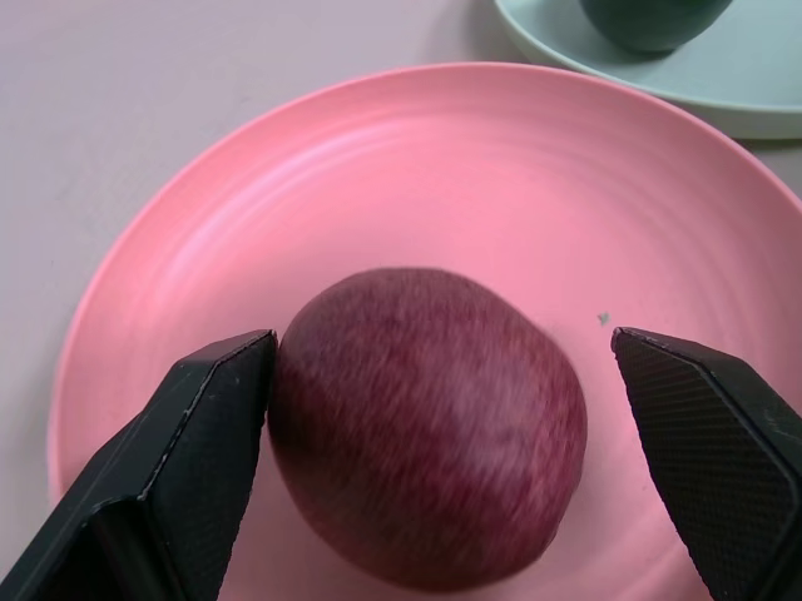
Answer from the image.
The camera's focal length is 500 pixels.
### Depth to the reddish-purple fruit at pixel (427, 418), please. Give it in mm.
Somewhere near 74 millimeters.

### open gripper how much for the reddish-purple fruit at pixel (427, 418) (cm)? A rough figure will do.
Somewhere near 6 centimeters.

